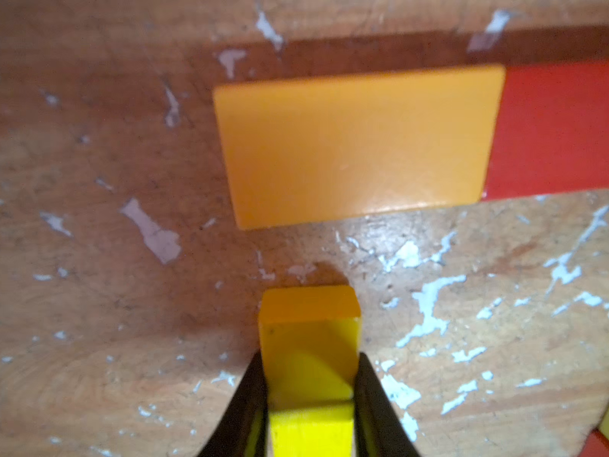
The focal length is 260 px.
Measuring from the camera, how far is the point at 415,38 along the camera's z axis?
0.061 meters

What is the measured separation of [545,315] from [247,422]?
0.117 metres

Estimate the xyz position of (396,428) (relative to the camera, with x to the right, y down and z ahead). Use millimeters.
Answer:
(22, 45, 62)

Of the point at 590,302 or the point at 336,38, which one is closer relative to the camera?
the point at 336,38

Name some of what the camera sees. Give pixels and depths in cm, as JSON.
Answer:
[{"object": "red block", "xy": [582, 127], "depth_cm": 5.9}, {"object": "orange block", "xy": [355, 146], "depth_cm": 5.6}, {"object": "short yellow block", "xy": [308, 348], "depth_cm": 7.5}]

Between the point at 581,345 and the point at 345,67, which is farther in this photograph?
the point at 581,345

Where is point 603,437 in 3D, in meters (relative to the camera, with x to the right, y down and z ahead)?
(0.159, 0.104, 0.135)

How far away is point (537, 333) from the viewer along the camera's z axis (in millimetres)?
105

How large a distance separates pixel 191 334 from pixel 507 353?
12.7cm

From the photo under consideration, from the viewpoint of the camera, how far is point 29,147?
63 millimetres

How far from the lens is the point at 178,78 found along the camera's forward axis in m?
0.060

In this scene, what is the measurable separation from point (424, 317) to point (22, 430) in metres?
0.153

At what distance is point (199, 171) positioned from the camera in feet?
0.224

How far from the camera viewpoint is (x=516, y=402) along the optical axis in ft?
0.400

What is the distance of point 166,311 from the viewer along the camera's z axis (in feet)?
0.276

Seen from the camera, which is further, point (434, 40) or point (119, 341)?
point (119, 341)

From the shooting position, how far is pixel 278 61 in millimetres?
60

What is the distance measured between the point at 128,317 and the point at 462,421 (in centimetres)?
15.0
